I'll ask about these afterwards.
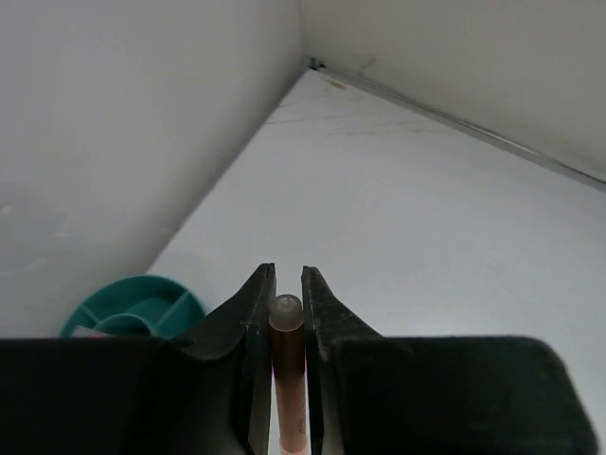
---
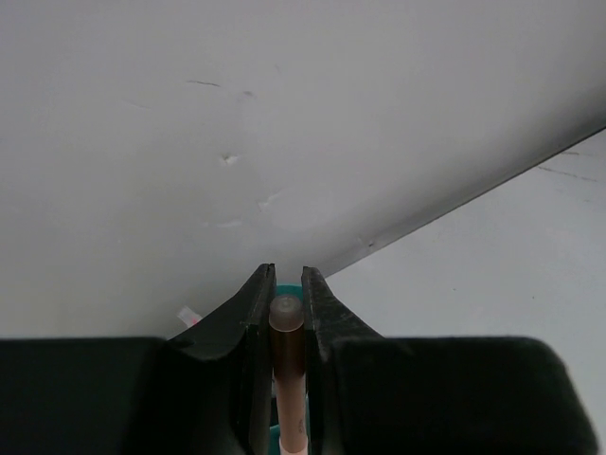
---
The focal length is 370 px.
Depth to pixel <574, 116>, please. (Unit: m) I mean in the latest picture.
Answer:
0.431
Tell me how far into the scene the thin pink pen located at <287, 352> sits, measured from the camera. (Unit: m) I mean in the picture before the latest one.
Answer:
0.124
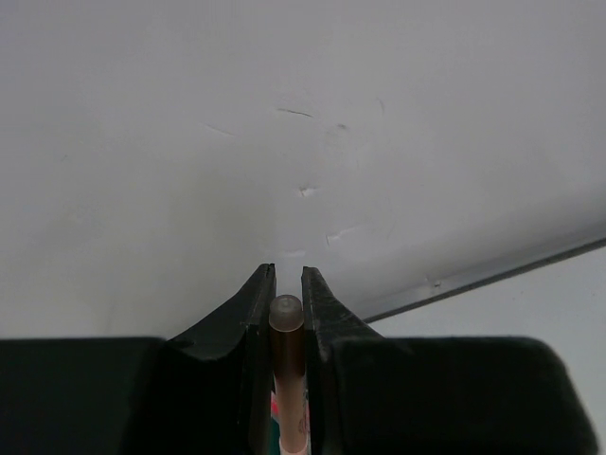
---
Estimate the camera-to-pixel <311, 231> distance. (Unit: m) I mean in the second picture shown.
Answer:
0.383
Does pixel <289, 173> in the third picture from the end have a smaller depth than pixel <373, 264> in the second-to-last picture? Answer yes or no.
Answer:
No.
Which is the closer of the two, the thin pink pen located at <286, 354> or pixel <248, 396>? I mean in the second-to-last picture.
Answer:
pixel <248, 396>
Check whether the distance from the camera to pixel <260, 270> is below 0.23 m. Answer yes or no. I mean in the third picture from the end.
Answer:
Yes.
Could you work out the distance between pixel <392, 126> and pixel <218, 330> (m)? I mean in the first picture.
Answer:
0.514
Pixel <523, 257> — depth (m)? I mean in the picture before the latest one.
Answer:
0.360
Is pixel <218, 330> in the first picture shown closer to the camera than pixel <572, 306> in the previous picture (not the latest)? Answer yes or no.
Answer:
Yes.
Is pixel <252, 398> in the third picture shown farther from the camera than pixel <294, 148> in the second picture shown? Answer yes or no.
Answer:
No.
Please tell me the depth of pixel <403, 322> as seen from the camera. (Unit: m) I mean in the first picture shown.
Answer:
0.425
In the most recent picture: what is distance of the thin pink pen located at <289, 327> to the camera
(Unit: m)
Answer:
0.112
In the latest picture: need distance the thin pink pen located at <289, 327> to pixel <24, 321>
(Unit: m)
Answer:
0.281
